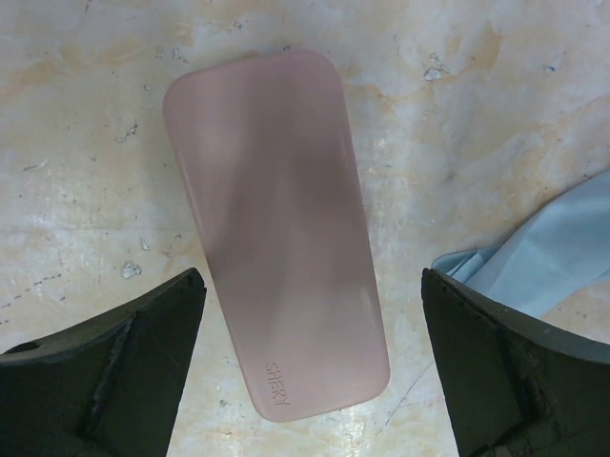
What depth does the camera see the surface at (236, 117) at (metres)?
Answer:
Its depth is about 0.138 m.
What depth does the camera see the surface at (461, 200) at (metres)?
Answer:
Its depth is about 0.189 m.
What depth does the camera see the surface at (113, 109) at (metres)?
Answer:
Its depth is about 0.159 m.
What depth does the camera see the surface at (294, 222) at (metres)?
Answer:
Its depth is about 0.152 m.
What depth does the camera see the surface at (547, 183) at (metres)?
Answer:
Its depth is about 0.192 m.
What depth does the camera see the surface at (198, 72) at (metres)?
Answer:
Its depth is about 0.133 m.
